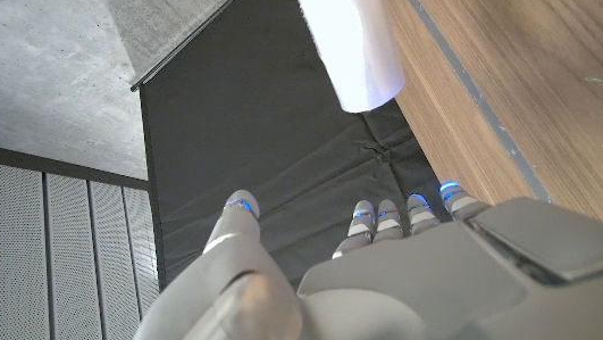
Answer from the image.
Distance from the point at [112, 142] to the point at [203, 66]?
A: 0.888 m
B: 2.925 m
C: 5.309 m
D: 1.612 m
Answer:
A
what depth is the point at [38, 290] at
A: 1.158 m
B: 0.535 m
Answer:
A
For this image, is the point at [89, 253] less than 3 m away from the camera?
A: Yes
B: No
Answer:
A
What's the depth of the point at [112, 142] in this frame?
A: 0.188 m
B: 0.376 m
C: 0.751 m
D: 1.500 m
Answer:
D
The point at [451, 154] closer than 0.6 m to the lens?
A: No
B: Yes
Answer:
B
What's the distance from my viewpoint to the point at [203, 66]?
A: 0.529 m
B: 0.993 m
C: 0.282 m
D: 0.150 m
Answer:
B
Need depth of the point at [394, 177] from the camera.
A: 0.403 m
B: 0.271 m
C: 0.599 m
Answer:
C
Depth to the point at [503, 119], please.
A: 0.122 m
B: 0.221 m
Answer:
B
